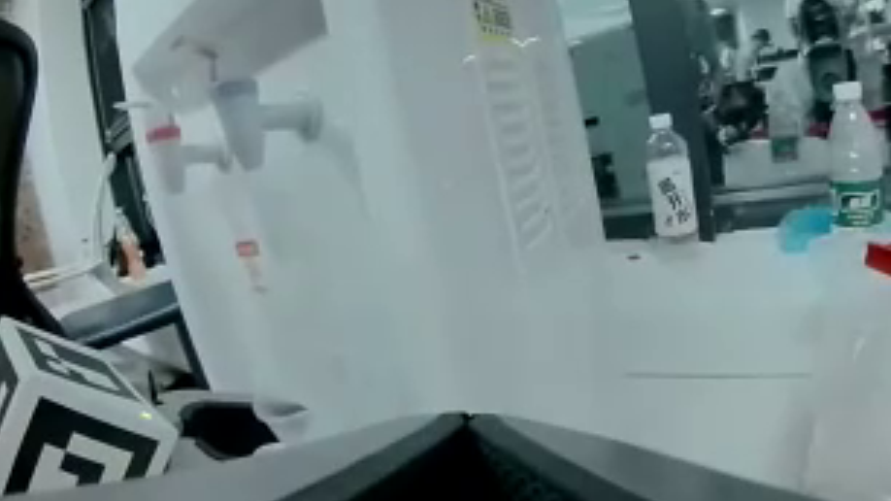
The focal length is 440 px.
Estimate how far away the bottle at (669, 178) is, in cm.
63.9
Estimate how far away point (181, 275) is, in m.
0.352
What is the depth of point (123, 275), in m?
1.700
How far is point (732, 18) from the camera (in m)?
0.704
